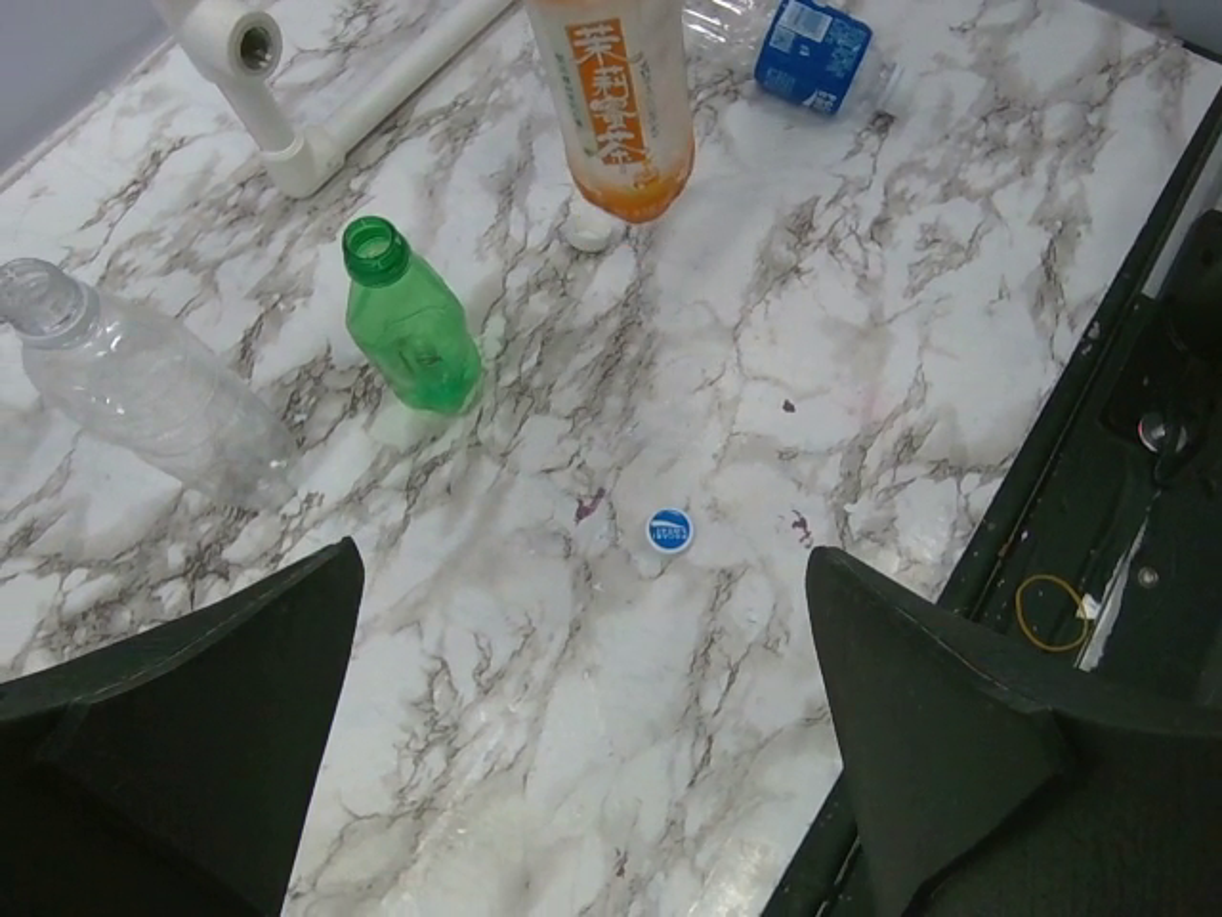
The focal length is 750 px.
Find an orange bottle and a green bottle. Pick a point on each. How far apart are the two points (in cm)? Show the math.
Orange bottle: at (613, 52), depth ≈ 30.5 cm
Green bottle: at (405, 316), depth ≈ 38.3 cm
Gap in the image plane ≈ 14.2 cm
Depth gap = 38.3 - 30.5 = 7.8 cm
Straight-line distance = √(gap in the image plane² + depth gap²) = √(14.2² + 7.8²) = 16.2 cm
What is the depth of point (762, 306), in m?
0.518
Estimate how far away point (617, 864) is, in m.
0.407
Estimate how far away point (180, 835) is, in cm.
8.7
